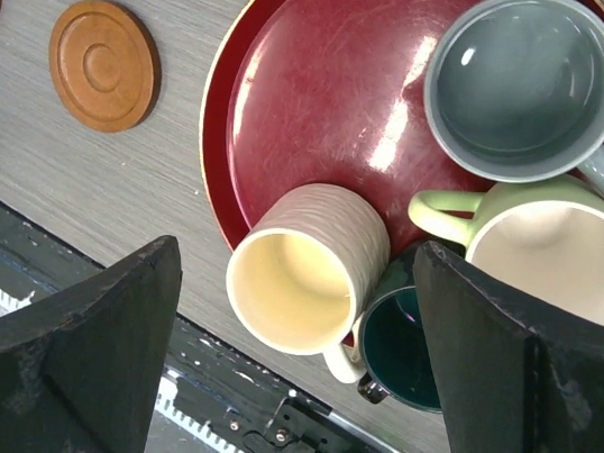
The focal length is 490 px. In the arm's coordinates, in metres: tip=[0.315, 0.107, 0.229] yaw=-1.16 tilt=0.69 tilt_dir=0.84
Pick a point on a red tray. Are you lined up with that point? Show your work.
Red tray: pixel (313, 107)
Spot straight below the gripper: (398, 141)
Offset right in the image ≈ -0.064 m
Offset up in the image ≈ 0.021 m
Image right, in the arm's axes = (cos(yaw), sin(yaw)) = (cos(-1.16), sin(-1.16)) = (0.399, -0.917)
Image up, in the arm's axes = (-sin(yaw), cos(yaw)) = (0.917, 0.399)
Move = offset right × image right + offset up × image up = -0.064 × (0.399, -0.917) + 0.021 × (0.917, 0.399) = (-0.006, 0.067) m
New position = tip + move = (0.315, 0.107) + (-0.006, 0.067) = (0.309, 0.174) m
Distance to move = √((-0.006)² + 0.067²) = 0.067 m
Lined up (within 0.02 m)? 0.067 ≥ 0.02, so no
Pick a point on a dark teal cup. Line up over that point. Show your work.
Dark teal cup: pixel (400, 377)
Spot straight below the gripper: (398, 141)
Offset right in the image ≈ 0.018 m
Offset up in the image ≈ -0.147 m
Image right, in the arm's axes = (cos(yaw), sin(yaw)) = (cos(-1.16), sin(-1.16)) = (0.399, -0.917)
Image up, in the arm's axes = (-sin(yaw), cos(yaw)) = (0.917, 0.399)
Move = offset right × image right + offset up × image up = 0.018 × (0.399, -0.917) + (-0.147) × (0.917, 0.399) = (-0.128, -0.075) m
New position = tip + move = (0.315, 0.107) + (-0.128, -0.075) = (0.187, 0.032) m
Distance to move = √((-0.128)² + (-0.075)²) = 0.148 m
Lined up to begin with (within 0.02 m)? 0.148 ≥ 0.02, so no
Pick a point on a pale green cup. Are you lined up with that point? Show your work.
Pale green cup: pixel (548, 238)
Spot straight below the gripper: (398, 141)
Offset right in the image ≈ 0.105 m
Offset up in the image ≈ -0.060 m
Image right, in the arm's axes = (cos(yaw), sin(yaw)) = (cos(-1.16), sin(-1.16)) = (0.399, -0.917)
Image up, in the arm's axes = (-sin(yaw), cos(yaw)) = (0.917, 0.399)
Move = offset right × image right + offset up × image up = 0.105 × (0.399, -0.917) + (-0.060) × (0.917, 0.399) = (-0.013, -0.120) m
New position = tip + move = (0.315, 0.107) + (-0.013, -0.120) = (0.302, -0.013) m
Distance to move = √((-0.013)² + (-0.120)²) = 0.121 m
Lined up (within 0.02 m)? 0.121 ≥ 0.02, so no
